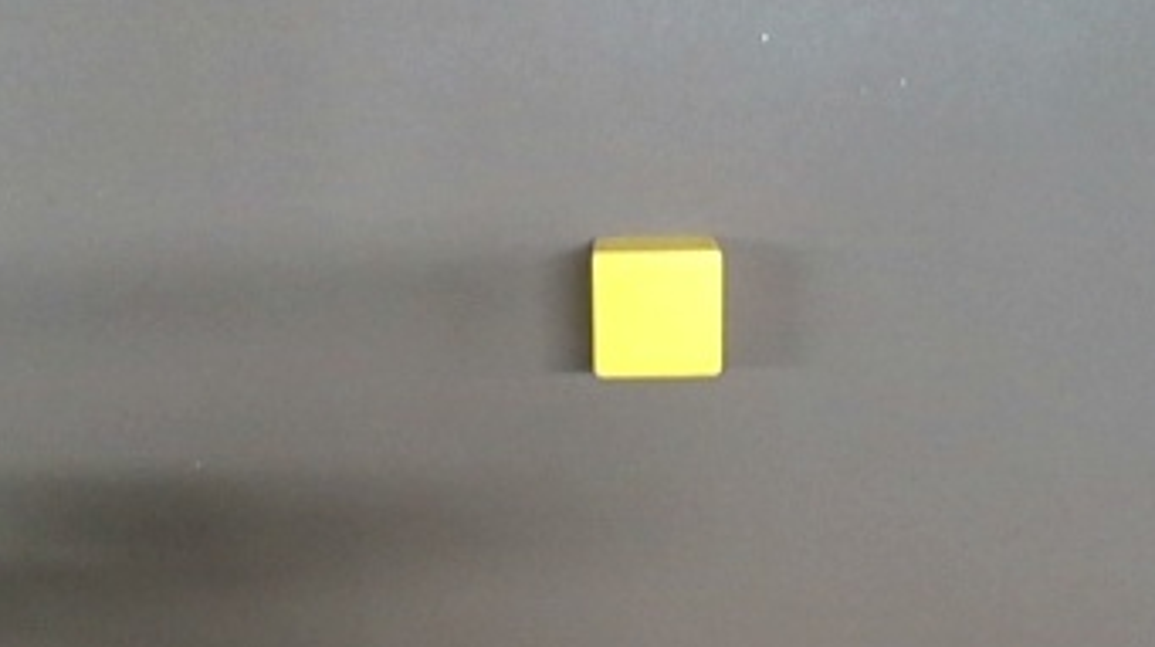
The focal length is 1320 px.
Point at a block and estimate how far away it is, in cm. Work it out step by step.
Location: (652, 286)
Endpoints: (658, 238), (658, 377)
Span in the image = 377 - 238 = 139 px
True span ≈ 5.4 cm
Distance = focal length × true span / span in the image = 1320 × 5.4 / 139 = 51.3 cm
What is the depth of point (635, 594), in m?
0.59
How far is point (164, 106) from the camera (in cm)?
53.4
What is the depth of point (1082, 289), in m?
0.55
